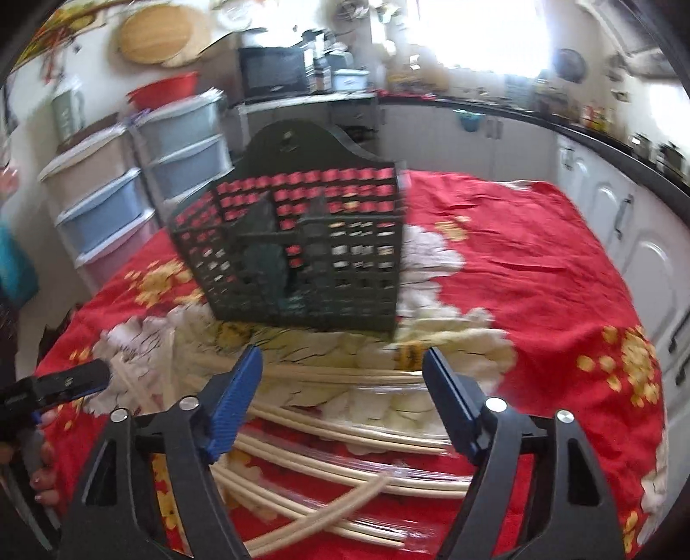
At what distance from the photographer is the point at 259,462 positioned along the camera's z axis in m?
0.136

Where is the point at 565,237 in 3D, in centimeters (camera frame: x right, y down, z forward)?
(33.0, -6.9, 28.4)

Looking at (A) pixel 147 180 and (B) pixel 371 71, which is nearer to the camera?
(A) pixel 147 180

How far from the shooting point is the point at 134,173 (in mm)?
620

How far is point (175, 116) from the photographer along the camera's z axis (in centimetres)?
62.3

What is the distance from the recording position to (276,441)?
5.88 inches

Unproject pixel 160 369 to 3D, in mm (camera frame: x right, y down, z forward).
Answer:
(-174, 82, 199)

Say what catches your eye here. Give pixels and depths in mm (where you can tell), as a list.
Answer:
- dark counter (645, 174)
- microwave (271, 73): 840 mm
- dark lattice utensil caddy (301, 254): 172 mm

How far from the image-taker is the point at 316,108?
1641 millimetres

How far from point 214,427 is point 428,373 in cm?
8.3

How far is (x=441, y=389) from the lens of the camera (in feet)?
0.287

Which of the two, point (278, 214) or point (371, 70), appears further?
point (371, 70)

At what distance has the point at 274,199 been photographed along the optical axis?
0.733 ft

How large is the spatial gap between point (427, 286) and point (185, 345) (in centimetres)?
24.3

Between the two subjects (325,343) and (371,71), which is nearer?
(325,343)

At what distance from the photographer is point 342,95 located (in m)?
1.261

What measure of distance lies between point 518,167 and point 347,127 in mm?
1234

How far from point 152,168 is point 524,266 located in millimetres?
1043
